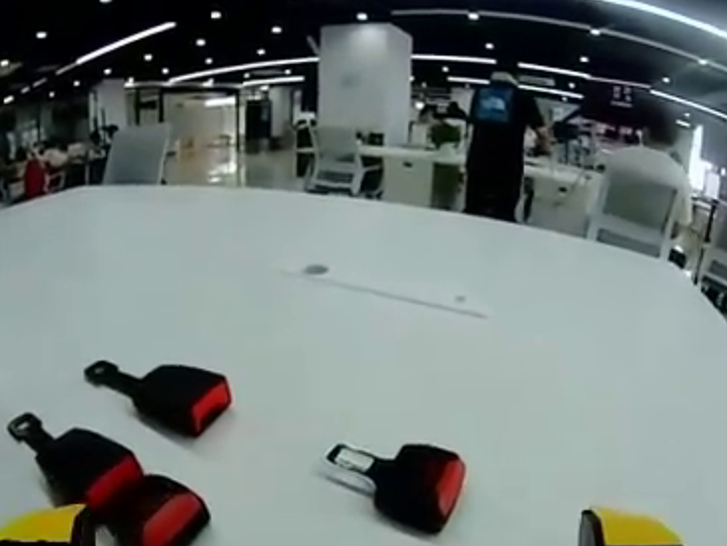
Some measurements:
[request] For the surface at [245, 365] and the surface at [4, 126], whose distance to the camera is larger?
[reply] surface at [4, 126]
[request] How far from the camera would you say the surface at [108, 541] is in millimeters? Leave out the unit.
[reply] 185
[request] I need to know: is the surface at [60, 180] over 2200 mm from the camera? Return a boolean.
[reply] True
